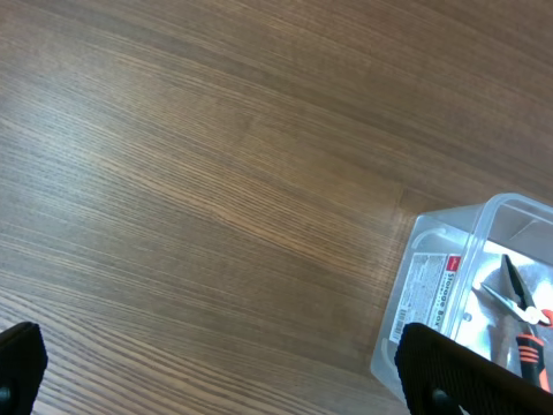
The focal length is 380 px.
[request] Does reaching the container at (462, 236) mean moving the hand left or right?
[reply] right
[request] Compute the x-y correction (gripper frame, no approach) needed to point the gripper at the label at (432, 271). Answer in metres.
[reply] right: 0.168 metres, down: 0.105 metres
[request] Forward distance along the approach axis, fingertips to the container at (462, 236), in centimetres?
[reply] 17.1 centimetres
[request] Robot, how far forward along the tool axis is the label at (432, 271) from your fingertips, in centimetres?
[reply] 17.7 centimetres
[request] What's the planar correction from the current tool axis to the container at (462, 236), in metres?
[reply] right: 0.179 metres, down: 0.069 metres
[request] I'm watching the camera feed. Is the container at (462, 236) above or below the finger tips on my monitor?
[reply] above
